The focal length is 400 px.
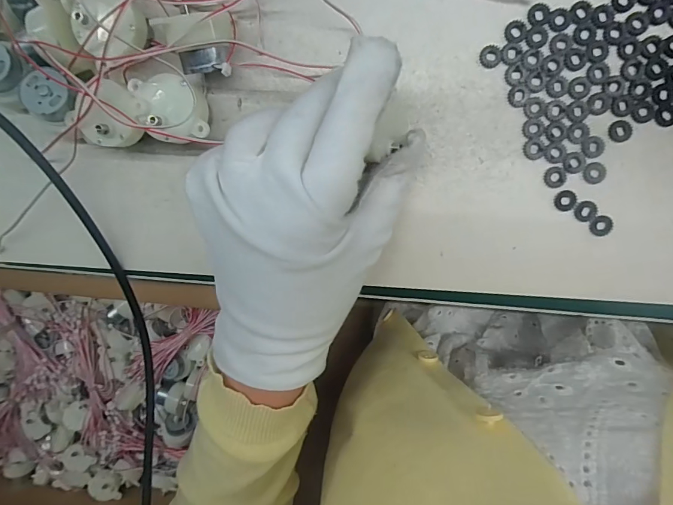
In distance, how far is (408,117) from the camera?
0.679 feet

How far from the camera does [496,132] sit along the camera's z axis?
206mm

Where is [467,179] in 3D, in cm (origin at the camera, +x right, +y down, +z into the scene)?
(6.8, -3.9, 21.0)

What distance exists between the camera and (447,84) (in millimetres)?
204

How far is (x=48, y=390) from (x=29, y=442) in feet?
0.259

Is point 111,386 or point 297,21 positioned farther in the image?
point 111,386

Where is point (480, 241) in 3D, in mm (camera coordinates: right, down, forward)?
(77, -7, 216)

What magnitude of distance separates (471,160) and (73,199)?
8.35 inches

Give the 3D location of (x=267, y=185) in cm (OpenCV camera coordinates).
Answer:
(-2.8, -2.8, 16.2)

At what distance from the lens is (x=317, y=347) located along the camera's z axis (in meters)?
0.196

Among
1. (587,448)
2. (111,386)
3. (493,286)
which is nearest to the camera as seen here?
(587,448)

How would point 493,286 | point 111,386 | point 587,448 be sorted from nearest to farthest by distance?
1. point 587,448
2. point 493,286
3. point 111,386

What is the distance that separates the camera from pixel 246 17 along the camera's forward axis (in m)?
0.204

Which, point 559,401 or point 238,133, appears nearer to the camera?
point 238,133

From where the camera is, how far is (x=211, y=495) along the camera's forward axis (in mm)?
243

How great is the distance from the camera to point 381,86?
155 mm

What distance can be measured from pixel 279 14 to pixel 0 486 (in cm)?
62.2

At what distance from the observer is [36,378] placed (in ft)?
1.406

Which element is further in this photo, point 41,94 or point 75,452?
point 75,452

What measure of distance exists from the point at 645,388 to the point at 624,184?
0.100 m

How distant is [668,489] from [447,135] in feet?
0.554

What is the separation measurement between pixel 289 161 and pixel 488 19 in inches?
5.03

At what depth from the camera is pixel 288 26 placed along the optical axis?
205 millimetres
